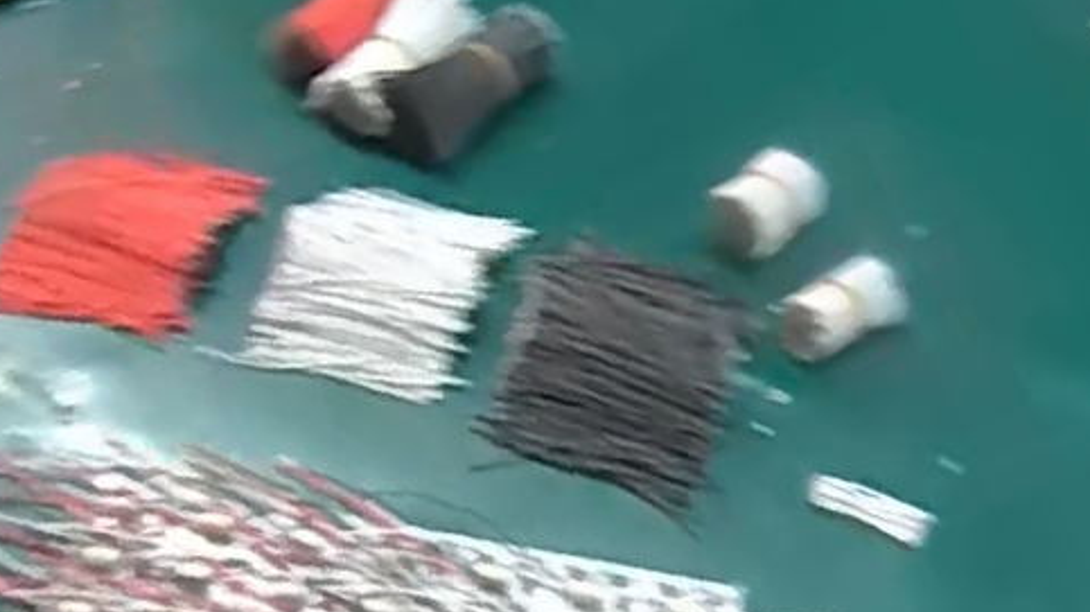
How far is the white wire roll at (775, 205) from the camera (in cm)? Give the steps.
Endpoints: (717, 247), (812, 163)
Physical size ≈ 5.7 cm
Size in the image = √((812 - 717)² + (247 - 163)²) = 127 px
Focal length ≈ 1450 px
Depth = focal length × physical size / size in the image = 1450 × 5.7 / 127 = 65.1 cm
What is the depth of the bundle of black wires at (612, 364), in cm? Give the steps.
Endpoints: (505, 340), (727, 408)
Physical size ≈ 9.7 cm
Size in the image = √((727 - 505)² + (408 - 340)²) = 232 px
Depth = focal length × physical size / size in the image = 1450 × 9.7 / 232 = 60.6 cm
